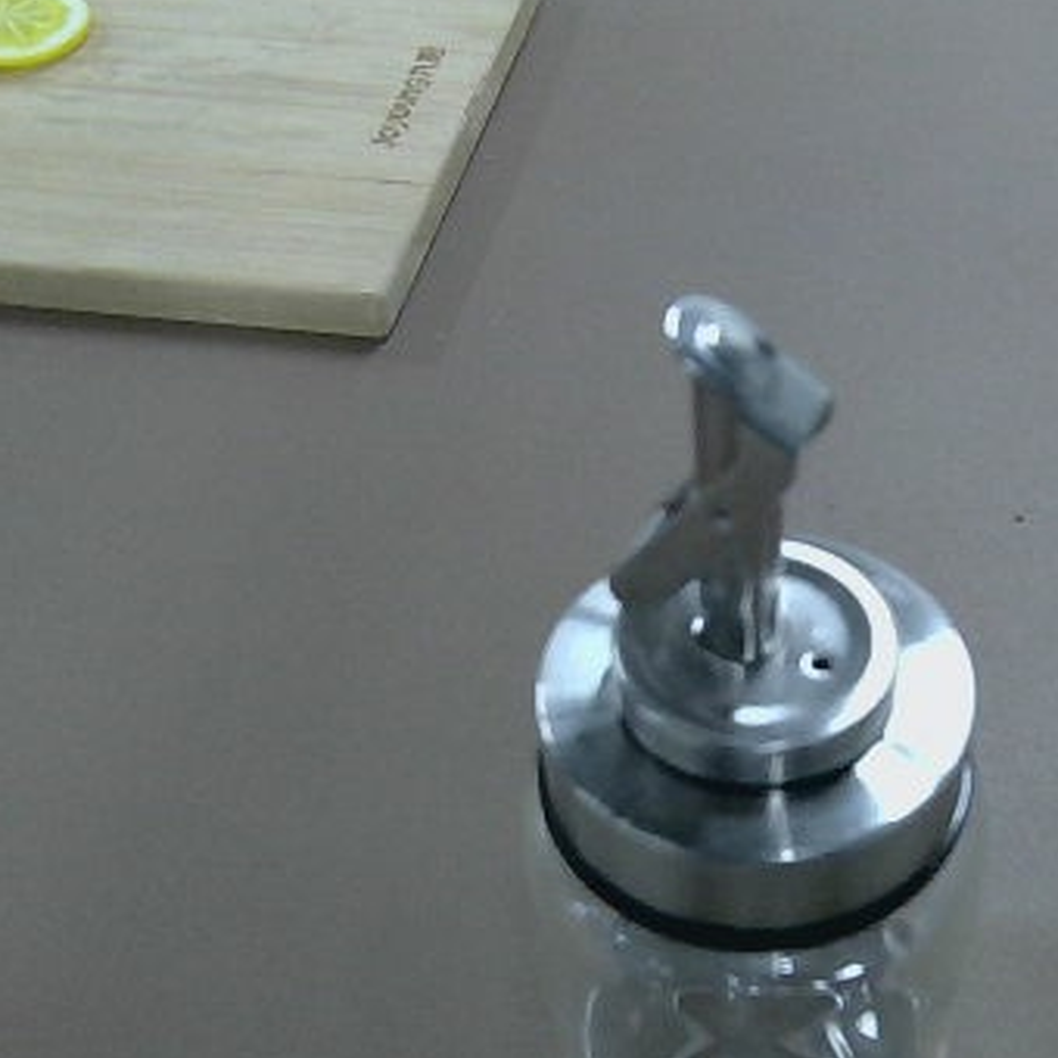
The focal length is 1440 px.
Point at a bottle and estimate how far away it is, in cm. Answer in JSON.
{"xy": [751, 851], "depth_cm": 15.1}
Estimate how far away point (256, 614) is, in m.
0.39
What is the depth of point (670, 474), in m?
0.43
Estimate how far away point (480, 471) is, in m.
0.43
